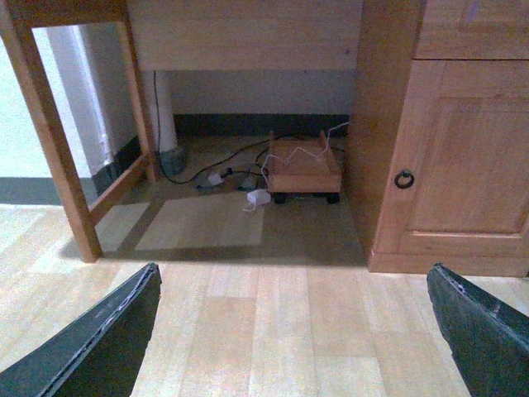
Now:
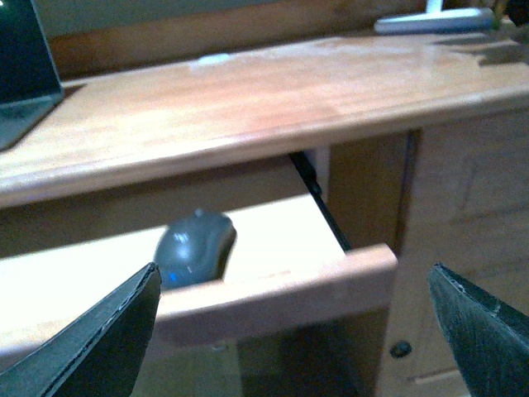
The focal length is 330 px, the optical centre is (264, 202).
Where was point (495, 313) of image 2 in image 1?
on the gripper
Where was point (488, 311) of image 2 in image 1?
on the gripper
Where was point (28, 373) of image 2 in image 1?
on the gripper
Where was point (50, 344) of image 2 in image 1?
on the gripper
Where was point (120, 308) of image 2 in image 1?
on the gripper
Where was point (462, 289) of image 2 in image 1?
on the gripper
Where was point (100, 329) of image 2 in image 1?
on the gripper
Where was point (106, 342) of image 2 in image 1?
on the gripper
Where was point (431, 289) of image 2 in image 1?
on the gripper
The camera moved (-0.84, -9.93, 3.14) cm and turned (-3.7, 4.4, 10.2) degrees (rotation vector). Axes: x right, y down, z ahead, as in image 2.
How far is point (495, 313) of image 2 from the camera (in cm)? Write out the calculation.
Match in image 1: it moves with the camera, so can't triangulate
Depth ≈ 7.6 cm
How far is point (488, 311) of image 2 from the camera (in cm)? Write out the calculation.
Match in image 1: it moves with the camera, so can't triangulate
Depth ≈ 7.7 cm
